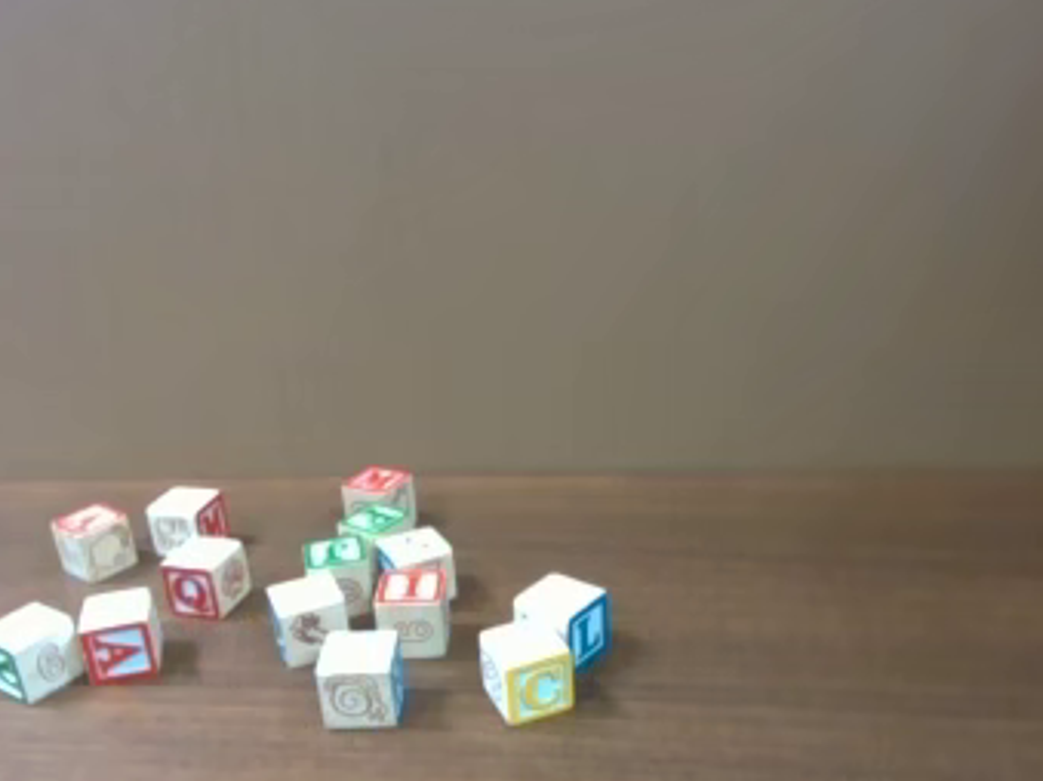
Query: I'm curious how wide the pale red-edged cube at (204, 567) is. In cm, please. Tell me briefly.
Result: The pale red-edged cube at (204, 567) measures 4.1 cm across.
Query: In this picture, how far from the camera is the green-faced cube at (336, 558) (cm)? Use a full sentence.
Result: The green-faced cube at (336, 558) is at a depth of 48.5 cm.
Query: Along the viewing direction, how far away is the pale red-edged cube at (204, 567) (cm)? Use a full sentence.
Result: The z-distance from the camera to the pale red-edged cube at (204, 567) is 48.7 cm.
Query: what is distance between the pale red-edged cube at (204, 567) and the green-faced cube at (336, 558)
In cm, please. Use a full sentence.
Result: The distance of the pale red-edged cube at (204, 567) from the green-faced cube at (336, 558) is about 6.6 cm.
